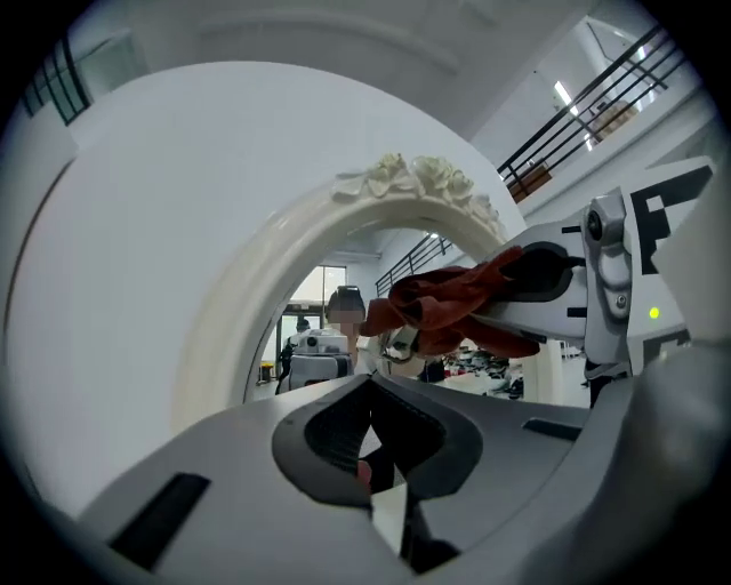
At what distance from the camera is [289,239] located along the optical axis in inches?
4.94

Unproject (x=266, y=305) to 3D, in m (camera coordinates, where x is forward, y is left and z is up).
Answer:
(0.113, 0.072, -0.011)

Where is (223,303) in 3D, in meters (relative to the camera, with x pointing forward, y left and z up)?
(0.098, 0.099, -0.009)

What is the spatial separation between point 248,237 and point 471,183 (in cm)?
28.0

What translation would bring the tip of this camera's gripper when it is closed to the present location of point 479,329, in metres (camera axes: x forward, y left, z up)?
(0.022, -0.088, 0.019)

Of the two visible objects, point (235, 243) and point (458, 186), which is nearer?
point (235, 243)

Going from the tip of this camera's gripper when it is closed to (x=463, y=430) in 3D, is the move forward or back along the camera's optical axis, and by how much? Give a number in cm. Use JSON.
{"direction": "back", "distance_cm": 6.5}

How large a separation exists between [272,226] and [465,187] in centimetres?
24.6

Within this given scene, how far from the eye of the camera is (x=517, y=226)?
0.377 meters

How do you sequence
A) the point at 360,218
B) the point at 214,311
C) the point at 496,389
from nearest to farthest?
1. the point at 214,311
2. the point at 360,218
3. the point at 496,389

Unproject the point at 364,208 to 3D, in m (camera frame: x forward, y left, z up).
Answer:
(0.162, 0.003, 0.081)

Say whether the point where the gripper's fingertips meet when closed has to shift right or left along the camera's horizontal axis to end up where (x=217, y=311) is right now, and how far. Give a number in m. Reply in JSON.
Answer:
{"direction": "left", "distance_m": 0.110}

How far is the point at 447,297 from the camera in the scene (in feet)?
0.420

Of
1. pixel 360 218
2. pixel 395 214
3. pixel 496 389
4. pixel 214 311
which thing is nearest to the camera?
pixel 214 311

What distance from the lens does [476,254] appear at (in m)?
0.263

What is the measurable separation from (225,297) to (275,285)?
0.121 feet

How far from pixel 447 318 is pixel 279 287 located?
5.02 inches

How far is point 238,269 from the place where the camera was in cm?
10.8

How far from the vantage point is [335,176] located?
0.170m

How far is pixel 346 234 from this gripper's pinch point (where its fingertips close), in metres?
0.127

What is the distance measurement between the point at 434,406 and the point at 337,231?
15.0cm

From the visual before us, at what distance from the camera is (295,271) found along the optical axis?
131 mm

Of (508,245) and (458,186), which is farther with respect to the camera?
(458,186)

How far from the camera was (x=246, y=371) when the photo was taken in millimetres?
101

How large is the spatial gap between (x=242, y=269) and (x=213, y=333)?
0.161 ft

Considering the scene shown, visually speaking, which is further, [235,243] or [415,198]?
[415,198]

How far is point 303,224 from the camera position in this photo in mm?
132
